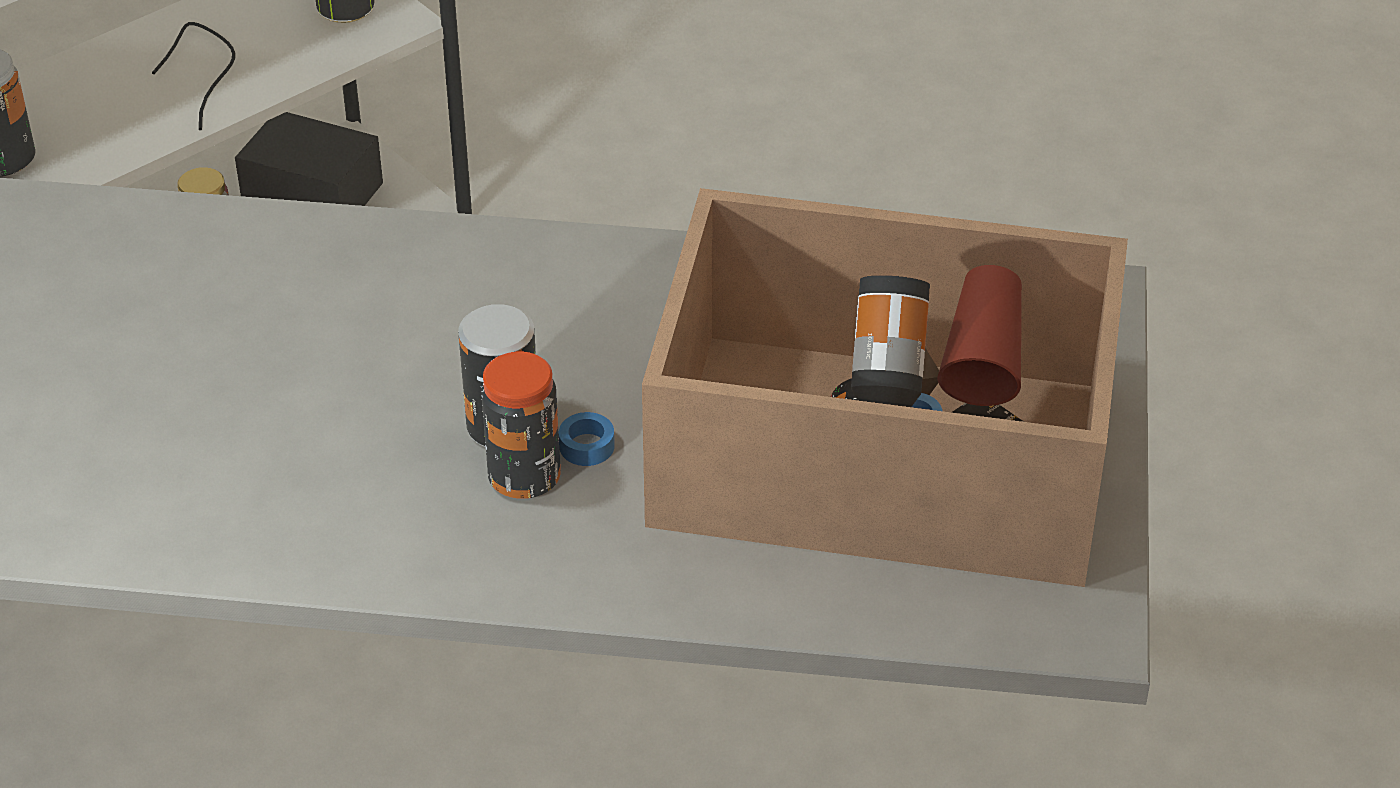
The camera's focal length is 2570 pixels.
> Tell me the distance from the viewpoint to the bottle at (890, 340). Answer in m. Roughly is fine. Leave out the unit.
2.1
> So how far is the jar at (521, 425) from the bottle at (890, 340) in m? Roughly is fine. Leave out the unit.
0.3
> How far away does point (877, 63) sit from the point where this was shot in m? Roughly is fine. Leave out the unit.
3.7
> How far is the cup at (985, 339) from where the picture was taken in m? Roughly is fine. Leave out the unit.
2.2
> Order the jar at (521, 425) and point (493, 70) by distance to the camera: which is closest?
jar at (521, 425)
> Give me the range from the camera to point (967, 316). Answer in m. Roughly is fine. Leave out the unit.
2.2
